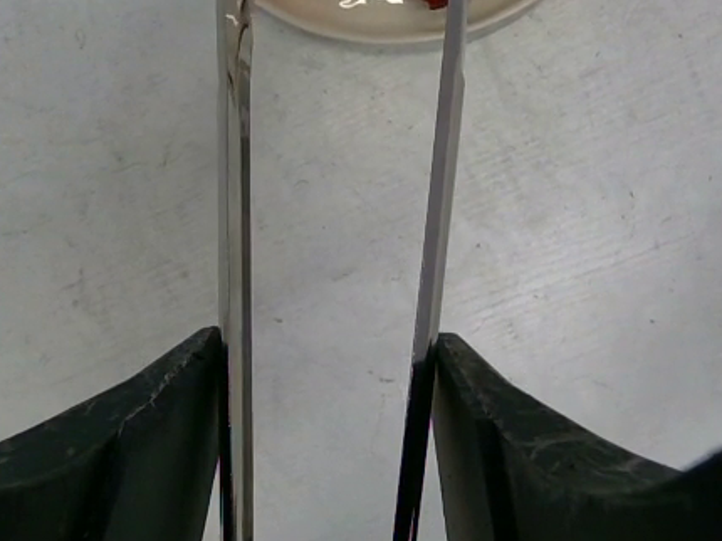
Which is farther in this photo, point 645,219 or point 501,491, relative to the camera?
point 645,219

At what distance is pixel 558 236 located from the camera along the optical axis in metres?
0.296

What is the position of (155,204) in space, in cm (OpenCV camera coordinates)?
(-9.3, -3.0, 29.7)

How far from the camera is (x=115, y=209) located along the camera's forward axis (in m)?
0.298

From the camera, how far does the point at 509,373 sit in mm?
306

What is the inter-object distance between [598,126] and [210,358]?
0.223 metres

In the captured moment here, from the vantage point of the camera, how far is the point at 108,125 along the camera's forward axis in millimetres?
292

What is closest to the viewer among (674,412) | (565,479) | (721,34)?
(565,479)

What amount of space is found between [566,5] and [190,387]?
24.5 centimetres

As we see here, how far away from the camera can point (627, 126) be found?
289 mm

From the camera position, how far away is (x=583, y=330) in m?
0.302

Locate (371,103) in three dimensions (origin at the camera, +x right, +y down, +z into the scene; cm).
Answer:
(0.5, -7.3, 28.9)

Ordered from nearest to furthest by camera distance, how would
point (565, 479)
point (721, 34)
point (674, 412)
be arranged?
point (565, 479) < point (721, 34) < point (674, 412)

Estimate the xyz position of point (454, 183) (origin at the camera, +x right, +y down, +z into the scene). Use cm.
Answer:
(4.1, -3.8, 29.4)

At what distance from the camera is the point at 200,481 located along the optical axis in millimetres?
121

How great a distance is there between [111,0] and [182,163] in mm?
76

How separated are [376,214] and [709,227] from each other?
0.487 ft

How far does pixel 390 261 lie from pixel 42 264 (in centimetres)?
16.1

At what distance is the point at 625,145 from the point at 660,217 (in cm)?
3.6

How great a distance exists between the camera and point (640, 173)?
0.956 feet

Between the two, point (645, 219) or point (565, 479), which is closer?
point (565, 479)

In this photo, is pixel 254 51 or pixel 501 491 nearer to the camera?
pixel 501 491

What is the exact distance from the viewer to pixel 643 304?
0.300m
